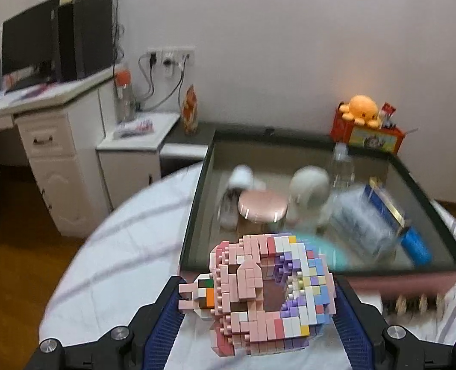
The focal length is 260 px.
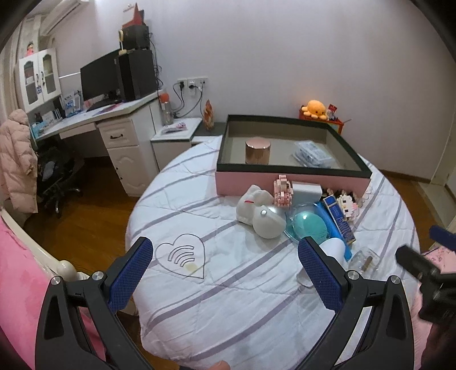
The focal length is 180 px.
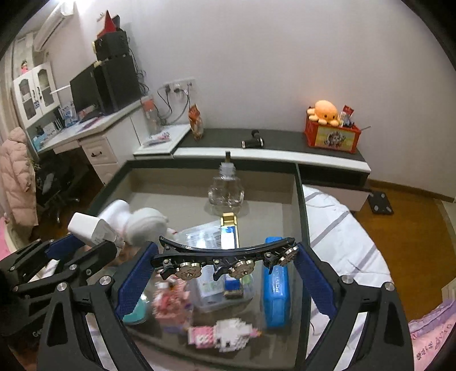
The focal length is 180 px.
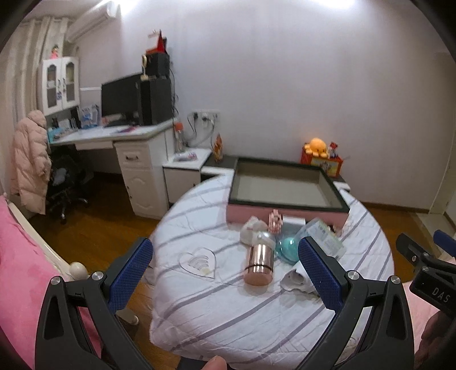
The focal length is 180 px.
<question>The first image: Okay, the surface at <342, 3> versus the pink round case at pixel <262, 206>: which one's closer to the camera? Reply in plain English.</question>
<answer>I'd say the pink round case at pixel <262, 206>.</answer>
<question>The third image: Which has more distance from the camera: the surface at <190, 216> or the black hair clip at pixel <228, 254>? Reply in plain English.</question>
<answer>The surface at <190, 216> lies farther out.</answer>
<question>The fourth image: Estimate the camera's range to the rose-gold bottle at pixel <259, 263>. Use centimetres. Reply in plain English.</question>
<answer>Close to 24.2 cm.</answer>
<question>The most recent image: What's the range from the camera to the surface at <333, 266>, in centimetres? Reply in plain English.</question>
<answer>Roughly 7.0 cm from the viewpoint.</answer>
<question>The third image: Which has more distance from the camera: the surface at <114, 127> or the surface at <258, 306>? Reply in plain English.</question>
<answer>Looks like the surface at <114, 127>.</answer>
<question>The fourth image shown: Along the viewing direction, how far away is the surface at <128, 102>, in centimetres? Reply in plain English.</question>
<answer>Somewhere near 125.7 cm.</answer>
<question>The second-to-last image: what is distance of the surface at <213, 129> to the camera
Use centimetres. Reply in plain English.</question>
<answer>The depth is 118.0 cm.</answer>
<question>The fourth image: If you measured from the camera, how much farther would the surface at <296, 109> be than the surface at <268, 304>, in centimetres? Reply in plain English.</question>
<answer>104.3 cm, approximately.</answer>
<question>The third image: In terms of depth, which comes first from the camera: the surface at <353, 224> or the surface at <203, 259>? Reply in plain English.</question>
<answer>The surface at <203, 259>, it seems.</answer>
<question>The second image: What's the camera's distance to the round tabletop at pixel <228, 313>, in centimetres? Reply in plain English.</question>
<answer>Roughly 14.8 cm.</answer>
